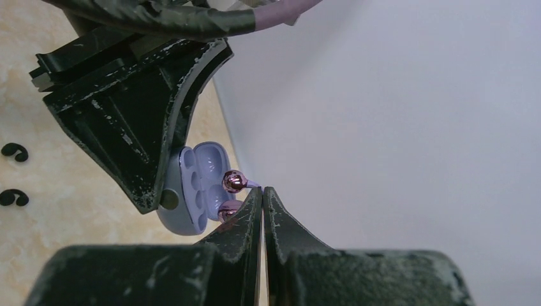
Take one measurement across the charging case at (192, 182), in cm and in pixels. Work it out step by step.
Physical span ≈ 6.0 cm
Edge pixels: (187, 147), (200, 233)
Span in pixels = √((200 - 187)² + (233 - 147)²) = 87 px
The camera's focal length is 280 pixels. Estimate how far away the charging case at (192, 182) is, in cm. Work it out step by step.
Depth = focal length × physical span / span in pixels = 280 × 6.0 / 87 = 19.3 cm
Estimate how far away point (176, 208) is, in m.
0.184
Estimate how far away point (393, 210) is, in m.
0.562
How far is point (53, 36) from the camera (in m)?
0.446
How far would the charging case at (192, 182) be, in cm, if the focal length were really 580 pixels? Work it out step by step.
Depth = focal length × physical span / span in pixels = 580 × 6.0 / 87 = 40.0 cm
